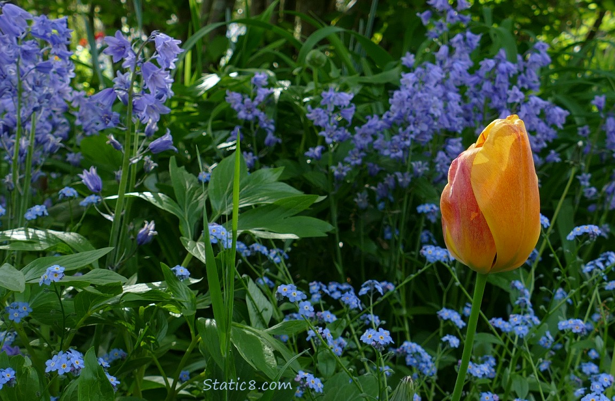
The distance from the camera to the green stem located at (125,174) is 708 millimetres.
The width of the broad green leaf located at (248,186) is 42 millimetres.
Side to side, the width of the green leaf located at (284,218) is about 30 millimetres.
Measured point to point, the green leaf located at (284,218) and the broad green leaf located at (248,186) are 53 millimetres apart.
